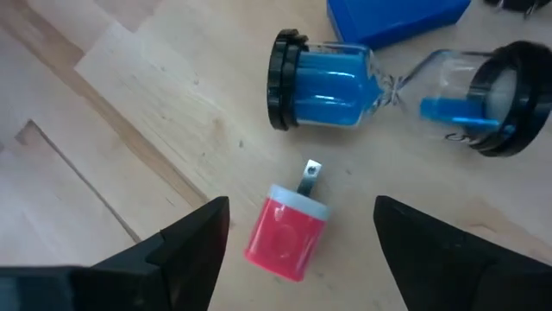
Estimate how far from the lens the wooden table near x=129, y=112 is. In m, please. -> That's 0.174 m.
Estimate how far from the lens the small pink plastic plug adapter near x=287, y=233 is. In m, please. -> That's 0.115 m.
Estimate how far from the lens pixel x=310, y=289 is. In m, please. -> That's 0.137 m.
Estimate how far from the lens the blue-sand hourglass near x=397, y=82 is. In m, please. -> That's 0.139 m.
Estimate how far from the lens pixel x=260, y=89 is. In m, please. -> That's 0.162 m.
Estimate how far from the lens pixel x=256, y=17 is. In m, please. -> That's 0.171 m.
